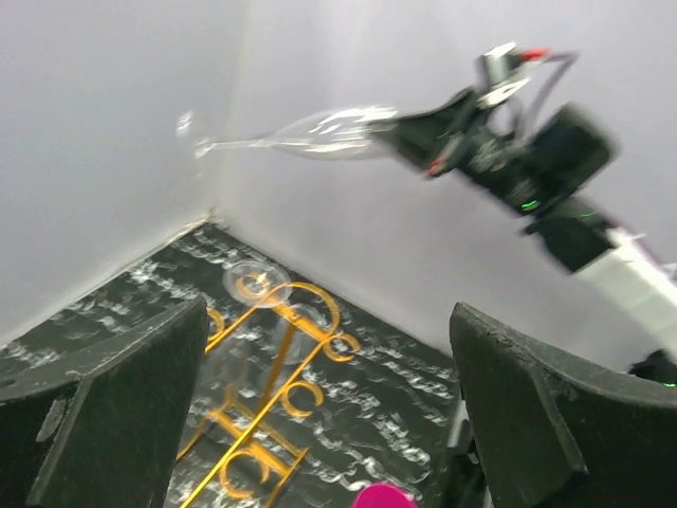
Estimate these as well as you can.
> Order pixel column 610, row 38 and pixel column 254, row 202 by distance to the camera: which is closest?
Looks like pixel column 610, row 38.
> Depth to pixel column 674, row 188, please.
It's 620 millimetres away.
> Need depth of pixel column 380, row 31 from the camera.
The depth is 709 millimetres.
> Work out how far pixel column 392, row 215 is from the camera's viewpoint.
Depth: 871 millimetres.
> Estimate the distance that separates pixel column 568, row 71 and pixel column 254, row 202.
Just about 707 millimetres.
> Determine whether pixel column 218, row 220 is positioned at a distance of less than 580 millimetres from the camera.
No
